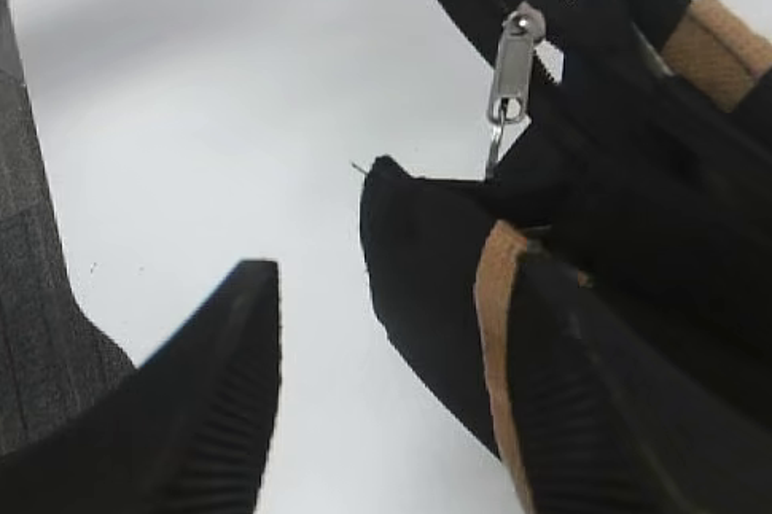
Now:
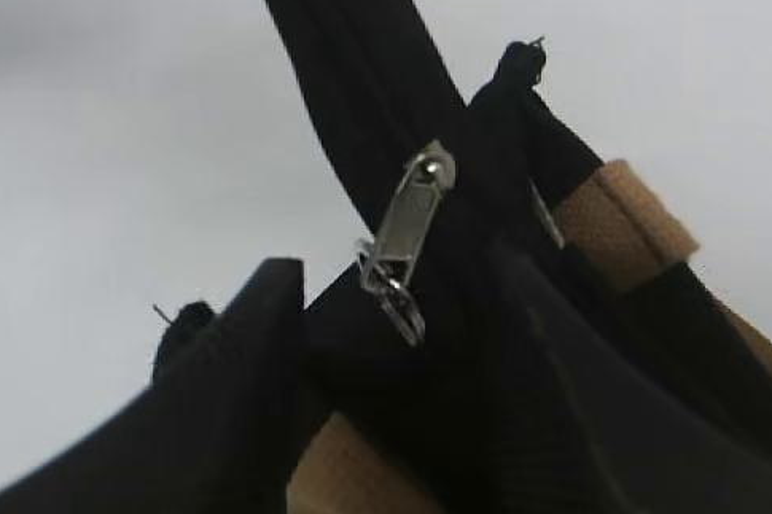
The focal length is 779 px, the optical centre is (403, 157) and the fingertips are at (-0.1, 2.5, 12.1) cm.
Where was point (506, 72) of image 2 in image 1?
out of view
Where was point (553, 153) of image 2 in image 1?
[650, 1]
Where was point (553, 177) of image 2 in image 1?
[654, 21]
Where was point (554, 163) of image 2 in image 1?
[653, 9]
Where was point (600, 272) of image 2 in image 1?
[709, 97]
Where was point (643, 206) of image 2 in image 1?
[730, 30]
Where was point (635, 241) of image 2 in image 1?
[730, 62]
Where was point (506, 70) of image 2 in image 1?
out of view
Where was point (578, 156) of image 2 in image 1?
[671, 0]
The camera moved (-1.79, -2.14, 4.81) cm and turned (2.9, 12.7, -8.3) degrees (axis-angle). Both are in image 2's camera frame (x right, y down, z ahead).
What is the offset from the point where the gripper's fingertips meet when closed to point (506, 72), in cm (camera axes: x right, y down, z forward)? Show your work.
Same point in image 1: out of view, so can't triangulate
Depth: about 19.2 cm
Right of the camera = (x - centre x) * depth / focal length = (506 - 403) * 19.2 / 779 = 2.5 cm
Down from the camera = (y - centre y) * depth / focal length = (72 - 157) * 19.2 / 779 = -2.1 cm
Offset = (right, down, depth) - fingertips = (2.5, -2.1, 19.2) - (-0.1, 2.5, 12.1) = (2.6, -4.6, 7.1) cm
Would the fingertips close on that exact spot? no
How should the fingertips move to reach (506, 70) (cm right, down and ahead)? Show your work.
Same point in image 1: out of view, so can't triangulate
Depth: about 19.2 cm
Right of the camera = (x - centre x) * depth / focal length = (506 - 403) * 19.2 / 779 = 2.5 cm
Down from the camera = (y - centre y) * depth / focal length = (70 - 157) * 19.2 / 779 = -2.1 cm
Offset = (right, down, depth) - fingertips = (2.5, -2.1, 19.2) - (-0.1, 2.5, 12.1) = (2.6, -4.6, 7.1) cm
Would the fingertips close on that exact spot? no
